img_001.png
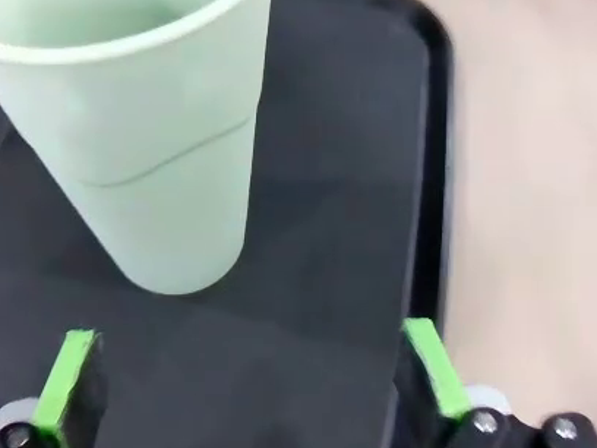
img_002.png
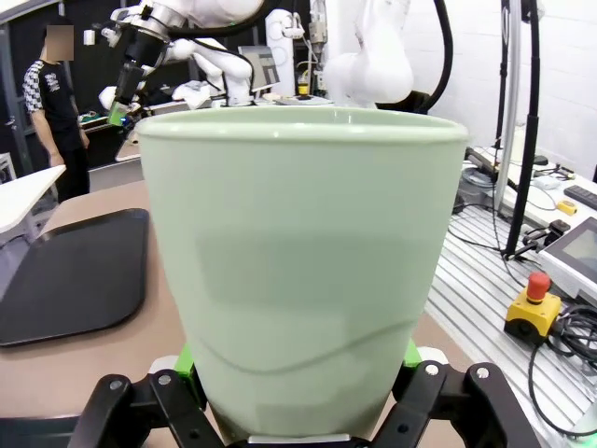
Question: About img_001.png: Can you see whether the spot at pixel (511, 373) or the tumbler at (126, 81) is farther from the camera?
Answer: Of the spot at pixel (511, 373) and the tumbler at (126, 81), the one sitting further away is the spot at pixel (511, 373).

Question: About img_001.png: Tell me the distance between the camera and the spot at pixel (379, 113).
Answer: The image puts the spot at pixel (379, 113) at a depth of 11.6 inches.

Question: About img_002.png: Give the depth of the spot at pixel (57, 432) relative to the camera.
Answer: Looking through the camera, the spot at pixel (57, 432) is about 8.4 inches away.

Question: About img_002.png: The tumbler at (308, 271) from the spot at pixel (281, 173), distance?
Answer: distance from the tumbler at (308, 271) to the spot at pixel (281, 173) is roughly 0.8 inches

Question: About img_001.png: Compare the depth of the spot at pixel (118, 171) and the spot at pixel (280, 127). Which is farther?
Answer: Between the spot at pixel (280, 127) and the spot at pixel (118, 171), the one that lies farther from the camera is the spot at pixel (280, 127).

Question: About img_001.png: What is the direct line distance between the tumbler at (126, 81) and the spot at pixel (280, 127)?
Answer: The distance from the tumbler at (126, 81) to the spot at pixel (280, 127) is 7.5 inches.

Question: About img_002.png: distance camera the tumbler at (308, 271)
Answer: Seen from the camera, the tumbler at (308, 271) lies at a depth of 2.4 inches.

